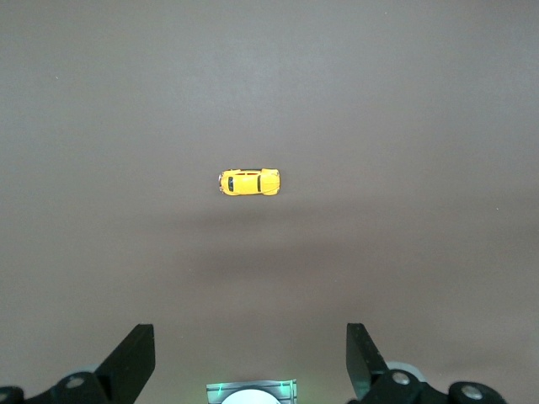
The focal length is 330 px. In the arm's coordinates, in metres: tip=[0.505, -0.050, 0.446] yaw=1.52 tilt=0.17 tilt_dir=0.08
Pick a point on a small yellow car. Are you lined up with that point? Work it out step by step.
Small yellow car: at (248, 181)
Where the gripper would land: (260, 180)
Gap right in the image ≈ -0.022 m
Gap up in the image ≈ -0.001 m
Image right, in the arm's axes = (cos(yaw), sin(yaw)) = (cos(1.52), sin(1.52)) = (0.051, 0.999)
Image up, in the arm's axes = (-sin(yaw), cos(yaw)) = (-0.999, 0.051)
Move = gap right * image right + gap up * image up = -0.022 * (0.051, 0.999) + (-0.001) * (-0.999, 0.051) = (0.000, -0.022) m
Goal = tip + move = (0.505, -0.050) + (0.000, -0.022) = (0.505, -0.072) m
Distance to move = sqrt(0.000^2 + (-0.022)^2) = 0.022 m
Lined up (within 0.02 m)? 0.022 >= 0.02, so no
